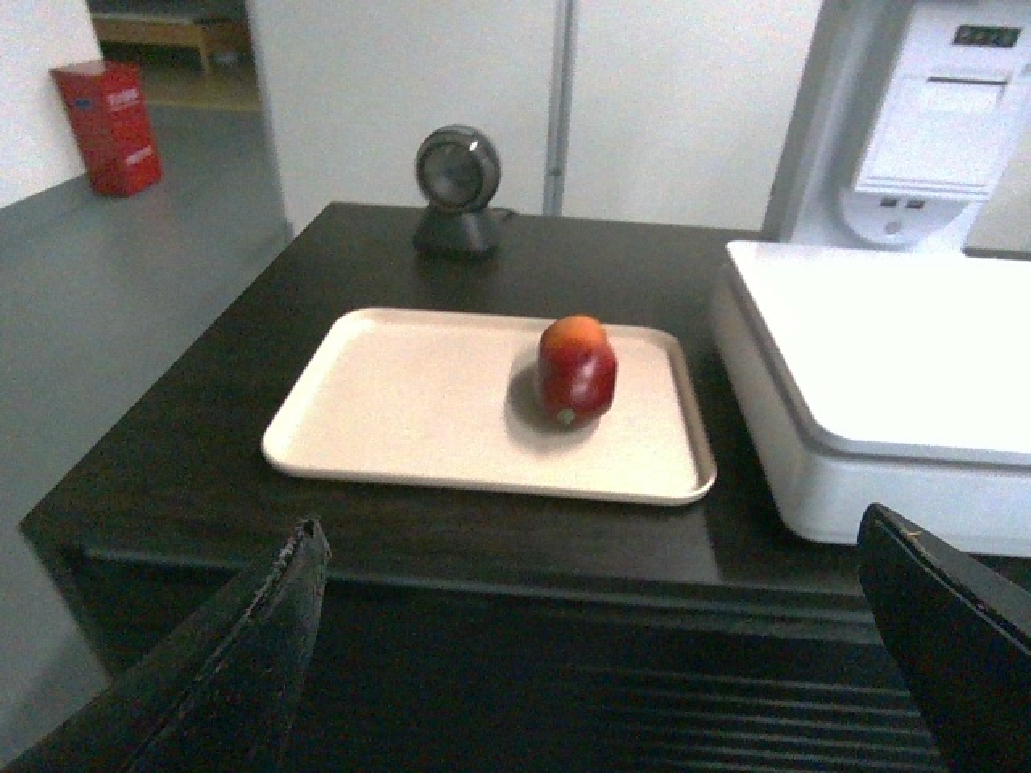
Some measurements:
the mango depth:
44.6 cm
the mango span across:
5.6 cm
